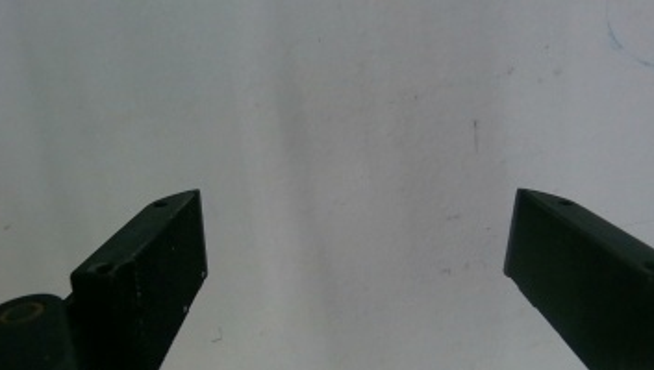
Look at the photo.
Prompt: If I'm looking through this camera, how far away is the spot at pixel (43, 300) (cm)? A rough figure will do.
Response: approximately 7 cm

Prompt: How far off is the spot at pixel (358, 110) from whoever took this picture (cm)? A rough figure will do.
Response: approximately 18 cm

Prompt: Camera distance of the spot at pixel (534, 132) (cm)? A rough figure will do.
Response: approximately 19 cm

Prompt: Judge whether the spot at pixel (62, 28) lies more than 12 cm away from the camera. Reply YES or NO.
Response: YES

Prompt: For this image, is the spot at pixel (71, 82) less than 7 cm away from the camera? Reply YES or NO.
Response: NO

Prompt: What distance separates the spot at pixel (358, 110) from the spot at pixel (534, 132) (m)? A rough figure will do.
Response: approximately 0.09 m

